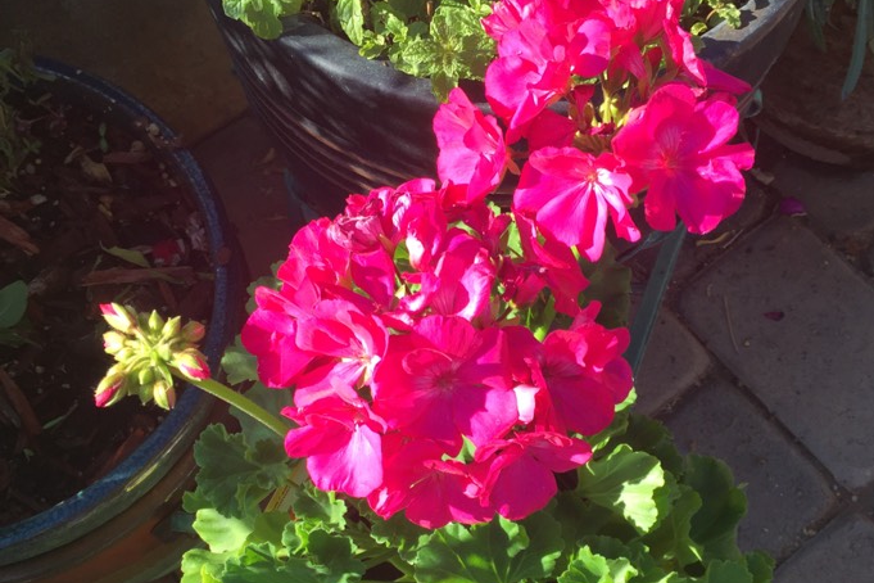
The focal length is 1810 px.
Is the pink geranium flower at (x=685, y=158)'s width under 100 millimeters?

Yes.

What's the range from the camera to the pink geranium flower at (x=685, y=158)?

Measured from the camera, the pink geranium flower at (x=685, y=158) is 634 millimeters away.

